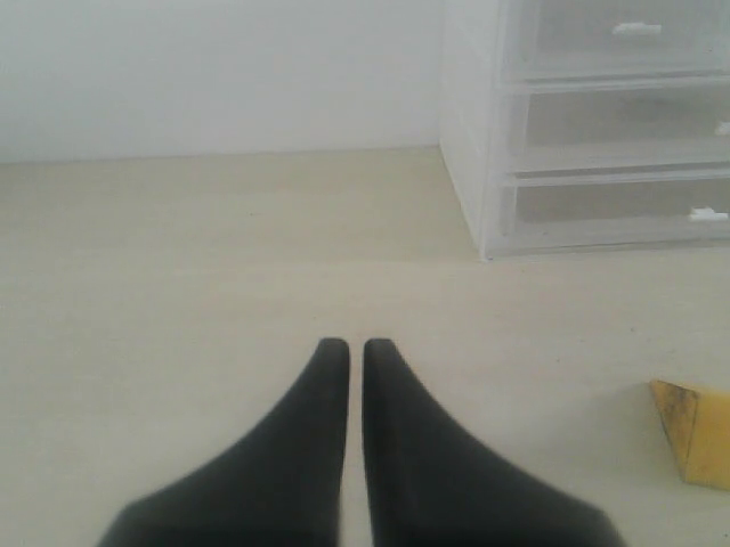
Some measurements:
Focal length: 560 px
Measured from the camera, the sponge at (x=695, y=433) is 11.8 in away.
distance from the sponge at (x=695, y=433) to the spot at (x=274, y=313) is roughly 11.3 in
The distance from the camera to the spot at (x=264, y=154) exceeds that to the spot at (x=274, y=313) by 10.2 in.
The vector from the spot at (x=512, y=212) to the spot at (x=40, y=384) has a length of 14.7 in.
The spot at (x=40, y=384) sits 15.3 in from the camera.
